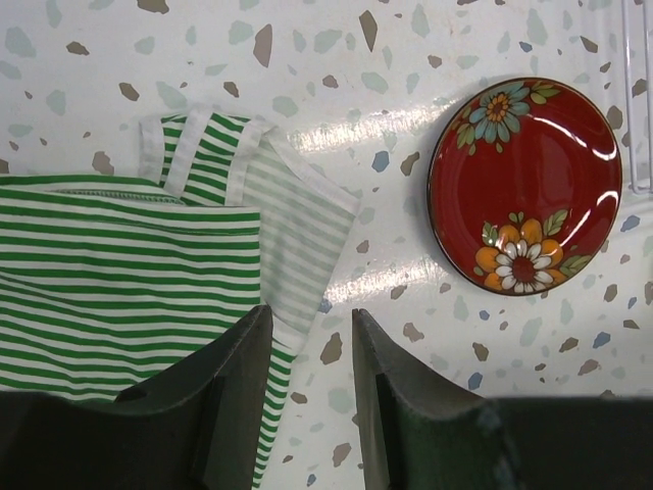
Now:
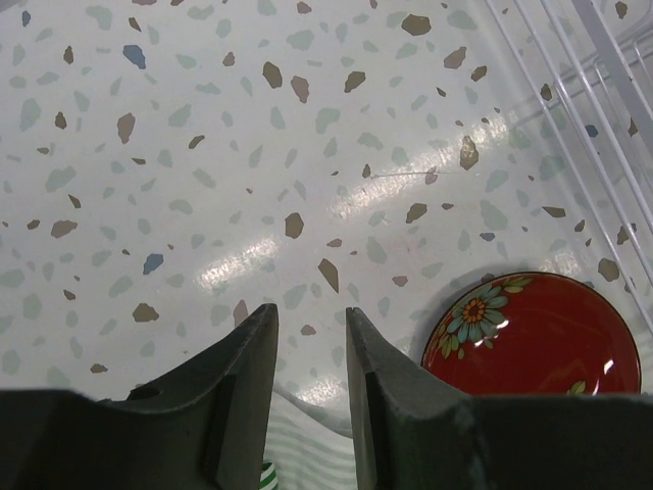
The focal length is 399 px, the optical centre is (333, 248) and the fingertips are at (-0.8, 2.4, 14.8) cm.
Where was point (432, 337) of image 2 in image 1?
[453, 119]
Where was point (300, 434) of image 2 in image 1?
[295, 185]
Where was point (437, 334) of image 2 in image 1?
[460, 116]
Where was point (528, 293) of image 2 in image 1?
[549, 108]
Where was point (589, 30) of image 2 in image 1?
out of view
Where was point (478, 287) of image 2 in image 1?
[509, 81]
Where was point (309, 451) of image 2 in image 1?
[301, 204]
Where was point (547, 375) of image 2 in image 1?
[541, 195]
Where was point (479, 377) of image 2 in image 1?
[482, 178]
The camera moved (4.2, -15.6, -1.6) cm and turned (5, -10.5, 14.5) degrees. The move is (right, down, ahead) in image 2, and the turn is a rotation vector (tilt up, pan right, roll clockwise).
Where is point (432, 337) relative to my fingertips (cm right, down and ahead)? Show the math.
Match in image 1: (453, 119)
Lens distortion: small
Without the rotation = (453, 119) rotated by (-5, 10.5, -14.5) degrees = (498, 113)
Parallax in y = 113 - 337 = -224 px
Pixels from centre = 113 - 248 = -135 px
Depth = (focal length * move down - pixels from centre * move ahead) / parallax = (399 * (-15.6) - (-135) * (-1.6)) / (-224) = (-6224.4 - 216) / (-224) = -6440.4 / (-224) = 28.8 cm
Right of the camera = (x - centre x) * depth / focal length = (432 - 333) * 28.8 / 399 = 7.1 cm
Down from the camera = (y - centre y) * depth / focal length = (337 - 248) * 28.8 / 399 = 6.4 cm
Offset = (right, down, depth) - fingertips = (7.1, 6.4, 28.8) - (-0.8, 2.4, 14.8) = (7.9, 4.0, 14.0) cm
Between the fingers? no
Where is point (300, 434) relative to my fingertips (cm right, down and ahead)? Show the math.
Match in image 1: (295, 185)
Lens distortion: small
Without the rotation = (295, 185) rotated by (-5, 10.5, -14.5) degrees = (358, 222)
Parallax in y = 222 - 434 = -212 px
Pixels from centre = 222 - 248 = -26 px
Depth = (focal length * move down - pixels from centre * move ahead) / parallax = (399 * (-15.6) - (-26) * (-1.6)) / (-212) = (-6224.4 - 41.6) / (-212) = -6266 / (-212) = 29.6 cm
Right of the camera ≈ -2.4 cm
Down from the camera ≈ 13.9 cm
Offset = (right, down, depth) - fingertips = (-2.4, 13.9, 29.6) - (-0.8, 2.4, 14.8) = (-1.6, 11.5, 14.8) cm
Between the fingers? no
